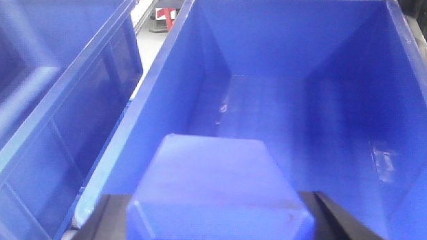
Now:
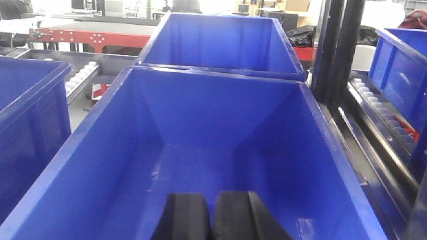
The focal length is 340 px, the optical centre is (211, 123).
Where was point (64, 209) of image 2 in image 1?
[146, 149]
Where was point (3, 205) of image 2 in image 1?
[93, 140]
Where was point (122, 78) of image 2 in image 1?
[186, 9]
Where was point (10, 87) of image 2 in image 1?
[82, 24]
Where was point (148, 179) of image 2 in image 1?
[218, 112]
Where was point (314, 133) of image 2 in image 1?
[401, 63]
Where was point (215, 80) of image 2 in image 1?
[286, 3]
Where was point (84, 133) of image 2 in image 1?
[157, 75]
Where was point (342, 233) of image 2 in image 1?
[426, 176]
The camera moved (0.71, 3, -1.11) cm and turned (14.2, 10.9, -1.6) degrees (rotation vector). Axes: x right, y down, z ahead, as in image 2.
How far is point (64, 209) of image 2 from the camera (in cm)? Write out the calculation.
In image 1: (146, 149)
Lens distortion: small
With the camera's turn undone = (146, 149) rotated by (-14.2, -10.9, 1.6) degrees = (68, 239)
Disparity in y = 239 - 209 = 30 px
Pixels from centre = 239 - 123 = 116 px
Depth = (focal length * move down - pixels from centre * move ahead) / disparity = (340 * 3 - 116 * (-1.11)) / 30 = (1020 - (-128.76)) / 30 = 1148.76 / 30 = 38.3 cm
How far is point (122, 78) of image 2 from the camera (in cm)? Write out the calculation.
In image 1: (186, 9)
Lens distortion: small
With the camera's turn undone = (186, 9) rotated by (-14.2, -10.9, 1.6) degrees = (124, 94)
Disparity in y = 94 - 78 = 16 px
Pixels from centre = 94 - 123 = -29 px
Depth = (focal length * move down - pixels from centre * move ahead) / disparity = (340 * 3 - (-29) * (-1.11)) / 16 = (1020 - 32.19) / 16 = 987.81 / 16 = 61.7 cm
